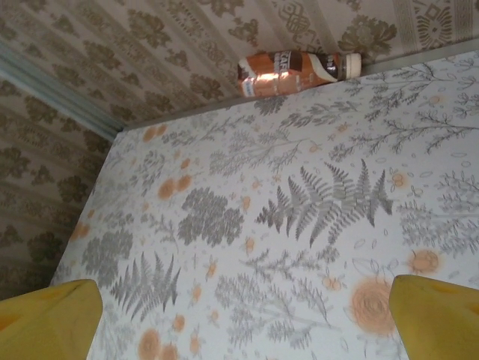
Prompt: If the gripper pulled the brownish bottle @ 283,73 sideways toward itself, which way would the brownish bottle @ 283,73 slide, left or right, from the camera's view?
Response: Left

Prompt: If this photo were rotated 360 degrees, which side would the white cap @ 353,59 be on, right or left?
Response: Right

